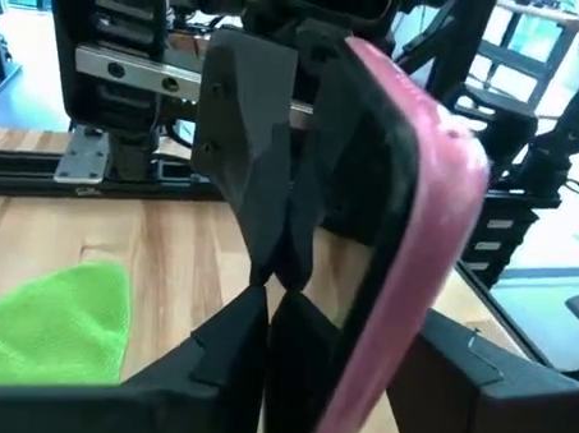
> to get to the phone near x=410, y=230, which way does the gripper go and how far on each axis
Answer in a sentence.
Using the gripper's own axes, the move from the fingertips to the phone near x=410, y=230 is 0.7 cm to the right, 3.7 cm up and 4.4 cm back.
